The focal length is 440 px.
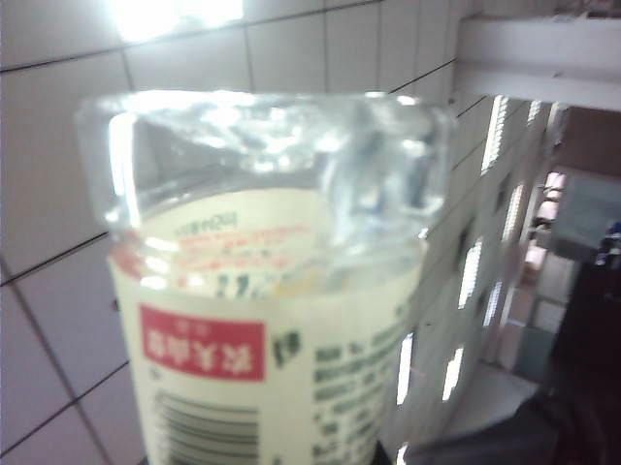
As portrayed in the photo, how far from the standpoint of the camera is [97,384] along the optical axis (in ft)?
5.542

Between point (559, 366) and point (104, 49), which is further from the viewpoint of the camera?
point (104, 49)

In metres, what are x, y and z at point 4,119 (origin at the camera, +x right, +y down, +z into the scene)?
(-0.845, -0.307, 1.185)

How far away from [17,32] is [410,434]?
594.7cm

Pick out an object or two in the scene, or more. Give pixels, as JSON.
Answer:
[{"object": "plastic bottle", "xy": [282, 321]}]

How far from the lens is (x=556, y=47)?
3.291 meters

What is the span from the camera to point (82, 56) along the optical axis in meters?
1.310

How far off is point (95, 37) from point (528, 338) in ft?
21.753

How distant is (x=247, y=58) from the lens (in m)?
1.832

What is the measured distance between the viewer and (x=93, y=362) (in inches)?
64.88

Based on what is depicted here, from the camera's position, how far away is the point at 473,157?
4.602 metres

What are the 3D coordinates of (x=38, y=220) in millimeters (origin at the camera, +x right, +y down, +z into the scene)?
(-846, -40, 1336)

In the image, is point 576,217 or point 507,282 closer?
point 576,217

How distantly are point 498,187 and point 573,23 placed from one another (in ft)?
8.356

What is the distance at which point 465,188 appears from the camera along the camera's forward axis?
4744mm

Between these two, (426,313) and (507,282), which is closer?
(426,313)

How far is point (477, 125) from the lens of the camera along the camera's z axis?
14.585 ft

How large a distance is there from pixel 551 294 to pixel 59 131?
6.001 m
